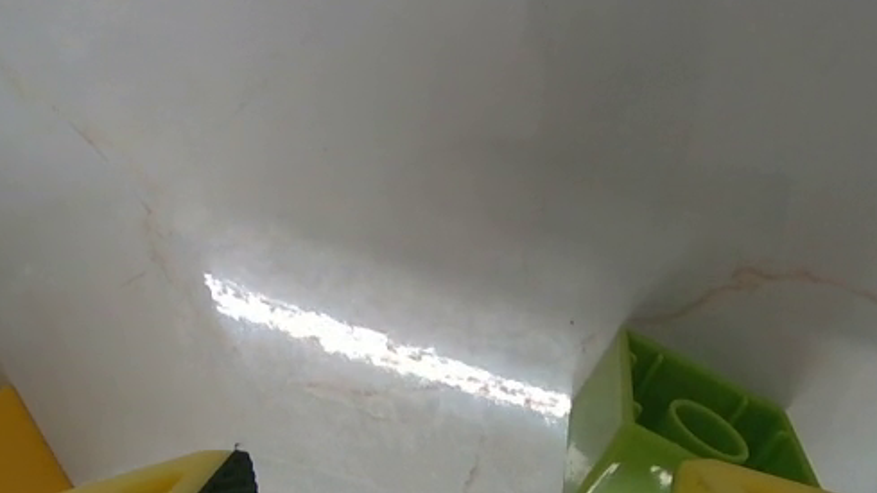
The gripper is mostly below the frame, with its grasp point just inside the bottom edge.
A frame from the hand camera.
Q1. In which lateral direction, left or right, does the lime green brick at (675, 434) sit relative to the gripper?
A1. right

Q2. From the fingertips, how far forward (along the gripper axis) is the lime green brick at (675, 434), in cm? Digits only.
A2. 1.0

